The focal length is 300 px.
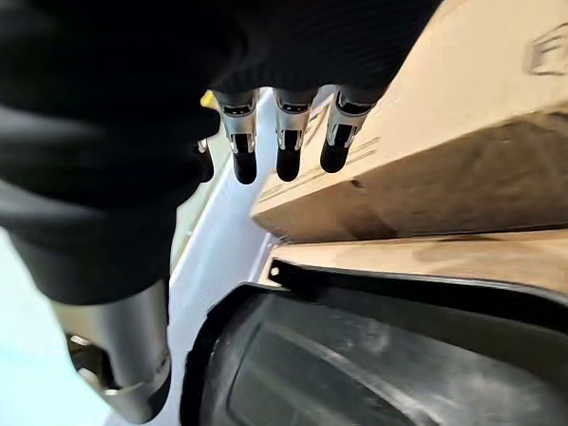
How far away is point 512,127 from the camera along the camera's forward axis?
0.146m

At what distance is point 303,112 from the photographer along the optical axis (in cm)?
14.4

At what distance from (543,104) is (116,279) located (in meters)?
0.174

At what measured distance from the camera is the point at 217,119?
0.065 metres

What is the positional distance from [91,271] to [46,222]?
0.044 feet

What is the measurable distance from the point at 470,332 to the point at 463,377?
0.020m

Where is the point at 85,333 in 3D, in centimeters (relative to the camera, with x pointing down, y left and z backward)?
(2.7, 4.5, -6.6)

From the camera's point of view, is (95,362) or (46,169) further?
(95,362)

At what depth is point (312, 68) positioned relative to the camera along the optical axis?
0.080 m

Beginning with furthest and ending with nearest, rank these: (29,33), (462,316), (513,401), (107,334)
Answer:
(462,316)
(513,401)
(107,334)
(29,33)

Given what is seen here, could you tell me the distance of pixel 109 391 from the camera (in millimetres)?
74

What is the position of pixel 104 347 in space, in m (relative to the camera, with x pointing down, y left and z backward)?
(0.032, 0.043, -0.069)

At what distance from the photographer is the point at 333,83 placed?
8.7 centimetres

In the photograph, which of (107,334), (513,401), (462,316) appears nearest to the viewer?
(107,334)

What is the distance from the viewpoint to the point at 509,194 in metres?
0.175

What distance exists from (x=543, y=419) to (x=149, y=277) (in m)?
0.145

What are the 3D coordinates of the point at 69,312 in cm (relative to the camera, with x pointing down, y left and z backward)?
(2.1, 4.6, -6.3)

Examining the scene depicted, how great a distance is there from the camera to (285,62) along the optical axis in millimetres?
76

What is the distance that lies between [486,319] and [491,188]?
0.263 ft

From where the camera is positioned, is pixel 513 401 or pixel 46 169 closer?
pixel 46 169

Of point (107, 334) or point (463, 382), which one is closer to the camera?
point (107, 334)

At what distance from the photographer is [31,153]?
45mm
